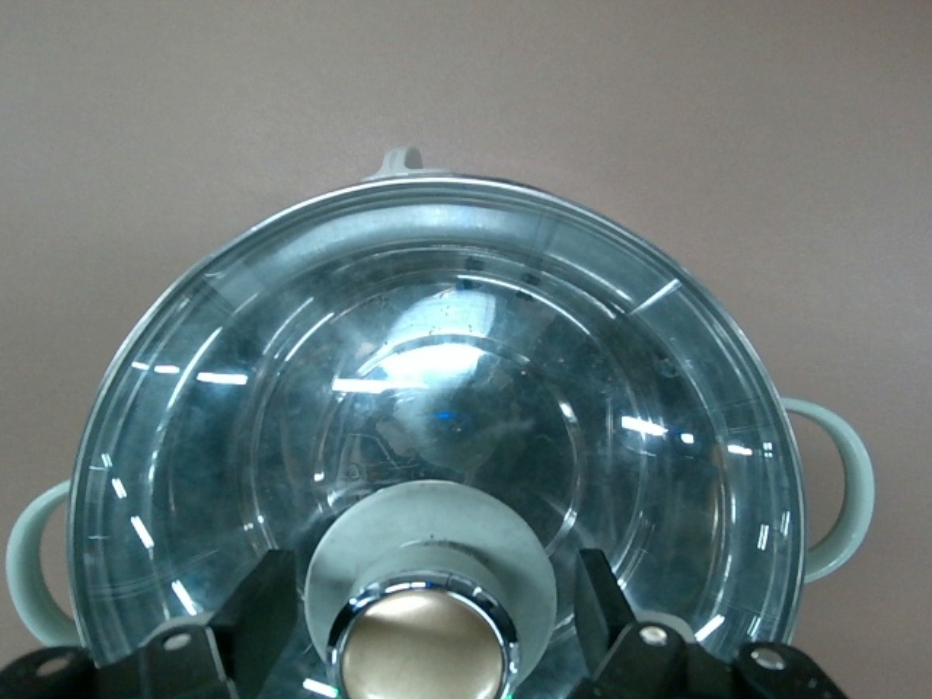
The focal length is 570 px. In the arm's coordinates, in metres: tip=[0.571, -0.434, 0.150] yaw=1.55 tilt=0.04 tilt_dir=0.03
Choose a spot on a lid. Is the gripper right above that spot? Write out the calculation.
Lid: pixel (437, 482)
Going straight down, the gripper lands at: (435, 569)
Gap right in the picture ~ 0.001 m
Gap up in the picture ~ 0.028 m
Picture right, in the arm's axes = (cos(yaw), sin(yaw)) = (cos(1.55), sin(1.55)) = (0.021, 1.000)
Picture up, in the arm's axes = (-sin(yaw), cos(yaw)) = (-1.000, 0.021)
Move = gap right * picture right + gap up * picture up = 0.001 * (0.021, 1.000) + 0.028 * (-1.000, 0.021) = (-0.028, 0.002) m
Target = tip + move = (0.571, -0.434) + (-0.028, 0.002) = (0.543, -0.432) m
Length of the move = sqrt((-0.028)**2 + 0.002**2) = 0.028 m
Lined up (within 0.02 m)? 0.028 >= 0.02, so no
